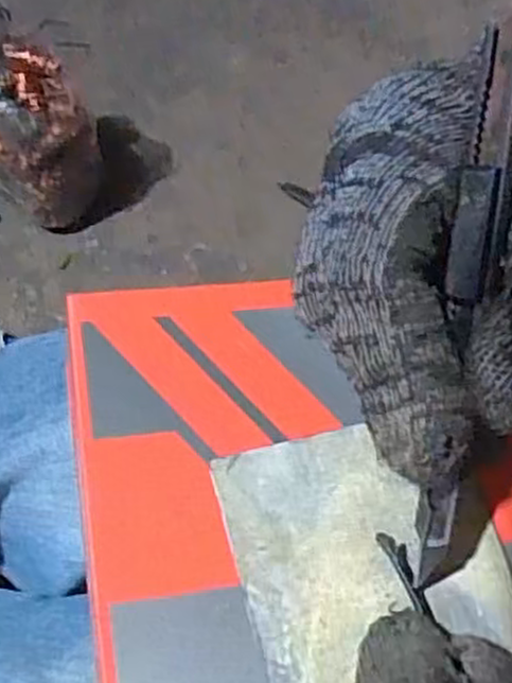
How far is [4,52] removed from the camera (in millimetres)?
679

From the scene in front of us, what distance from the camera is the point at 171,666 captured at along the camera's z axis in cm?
20.1

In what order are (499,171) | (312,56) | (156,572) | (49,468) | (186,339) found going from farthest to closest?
(312,56), (49,468), (186,339), (156,572), (499,171)

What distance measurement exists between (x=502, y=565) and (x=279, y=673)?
69 millimetres

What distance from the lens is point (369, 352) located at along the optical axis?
0.190 metres

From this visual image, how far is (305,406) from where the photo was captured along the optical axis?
0.234 m

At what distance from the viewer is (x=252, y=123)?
85.3 centimetres

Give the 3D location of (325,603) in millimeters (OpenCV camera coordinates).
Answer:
(18, 68, 215)

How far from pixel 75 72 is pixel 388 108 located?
72.6 cm

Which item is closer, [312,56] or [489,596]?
[489,596]

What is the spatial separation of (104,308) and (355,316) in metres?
0.078

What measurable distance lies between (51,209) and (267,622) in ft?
1.975

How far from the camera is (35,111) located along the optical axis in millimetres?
682

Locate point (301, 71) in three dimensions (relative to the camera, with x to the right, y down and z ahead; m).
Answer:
(0.051, -0.303, 0.888)

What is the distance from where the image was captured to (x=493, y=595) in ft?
0.743

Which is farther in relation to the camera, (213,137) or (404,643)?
(213,137)

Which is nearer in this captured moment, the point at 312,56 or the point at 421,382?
the point at 421,382

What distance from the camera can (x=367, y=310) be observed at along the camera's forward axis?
188 mm

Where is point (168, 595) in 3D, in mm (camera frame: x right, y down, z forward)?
(-22, 63, 206)

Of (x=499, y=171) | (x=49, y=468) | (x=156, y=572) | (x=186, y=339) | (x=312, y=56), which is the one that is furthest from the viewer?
(x=312, y=56)

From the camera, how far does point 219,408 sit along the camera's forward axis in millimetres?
228

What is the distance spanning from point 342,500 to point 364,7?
0.857 meters

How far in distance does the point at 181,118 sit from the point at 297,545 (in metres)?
0.702
